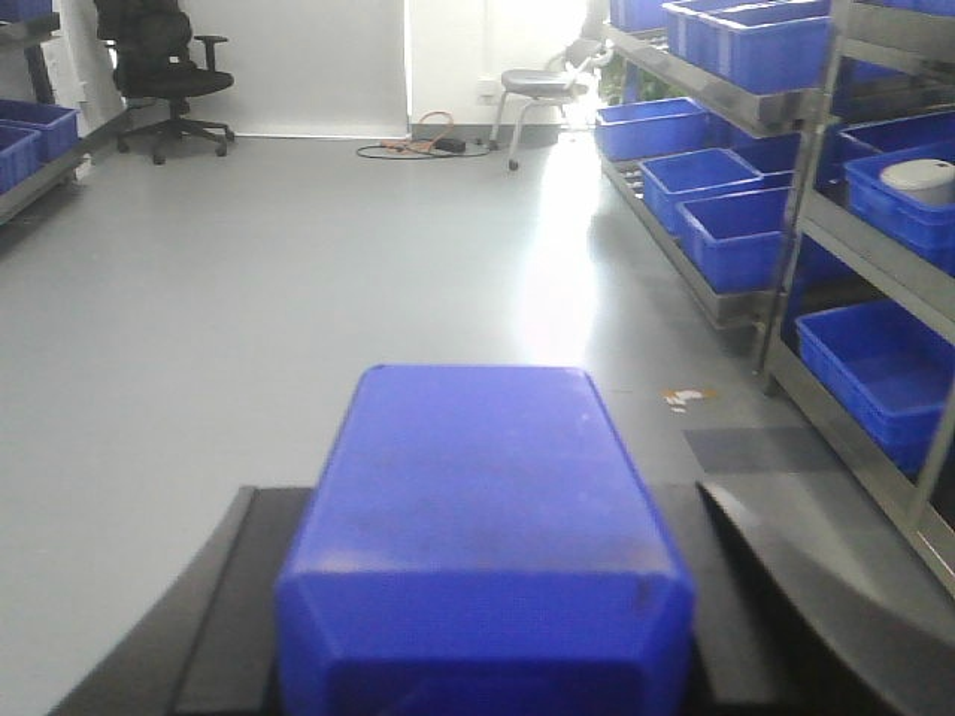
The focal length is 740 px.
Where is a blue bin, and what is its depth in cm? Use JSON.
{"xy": [485, 566], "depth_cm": 7.2}
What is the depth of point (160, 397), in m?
2.001
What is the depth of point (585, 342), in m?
2.287
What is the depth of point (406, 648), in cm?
6.5
